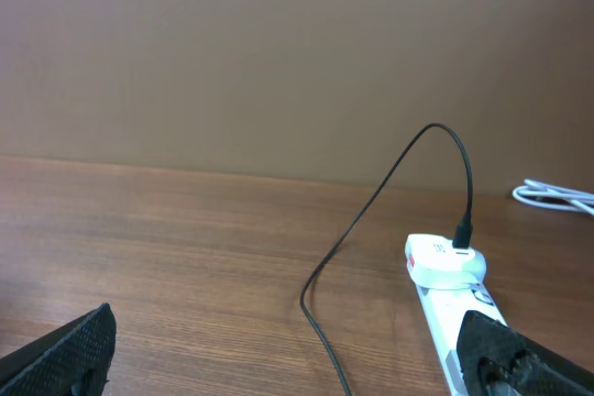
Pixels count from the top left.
### Distance from the end of the fingers to the white adapter at pixel (446, 268), please.
283 mm.

